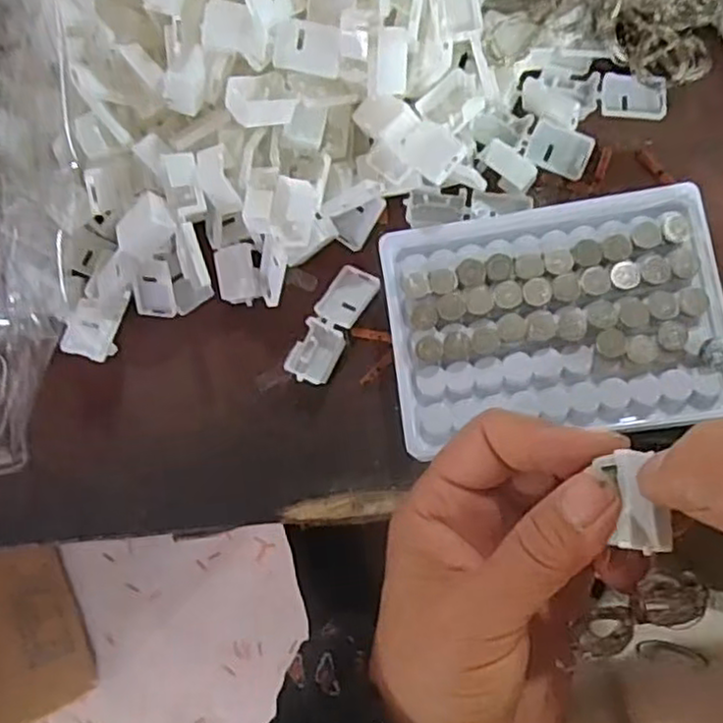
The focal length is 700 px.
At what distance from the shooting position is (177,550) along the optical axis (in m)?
1.041

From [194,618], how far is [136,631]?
87 millimetres

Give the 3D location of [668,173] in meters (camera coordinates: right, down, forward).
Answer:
(0.135, -0.083, 0.309)

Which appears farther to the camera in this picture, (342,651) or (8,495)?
(8,495)

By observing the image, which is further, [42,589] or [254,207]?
[42,589]

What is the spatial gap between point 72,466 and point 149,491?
0.129ft

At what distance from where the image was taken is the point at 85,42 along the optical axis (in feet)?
0.973

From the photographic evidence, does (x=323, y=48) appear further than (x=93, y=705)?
No

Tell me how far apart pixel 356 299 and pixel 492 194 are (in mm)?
77

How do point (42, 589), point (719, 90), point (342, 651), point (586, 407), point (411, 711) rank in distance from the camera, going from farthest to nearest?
point (42, 589) > point (719, 90) > point (586, 407) > point (342, 651) > point (411, 711)

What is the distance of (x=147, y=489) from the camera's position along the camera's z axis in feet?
1.070

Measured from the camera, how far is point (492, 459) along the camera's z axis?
0.228 m

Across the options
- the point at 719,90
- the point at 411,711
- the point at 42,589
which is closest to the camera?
the point at 411,711

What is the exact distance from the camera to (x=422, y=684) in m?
0.206

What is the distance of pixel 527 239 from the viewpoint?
29.2 centimetres

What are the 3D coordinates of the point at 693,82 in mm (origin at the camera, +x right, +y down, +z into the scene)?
(146, -123, 310)

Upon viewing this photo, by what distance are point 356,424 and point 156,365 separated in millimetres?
99

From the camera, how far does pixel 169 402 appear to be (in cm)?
33.1

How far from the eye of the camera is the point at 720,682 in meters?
0.236

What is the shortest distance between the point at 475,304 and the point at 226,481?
13.9cm

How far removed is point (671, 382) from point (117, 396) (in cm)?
24.3

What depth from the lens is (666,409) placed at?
274 mm

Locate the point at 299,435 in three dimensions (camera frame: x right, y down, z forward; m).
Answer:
(-0.028, 0.034, 0.321)
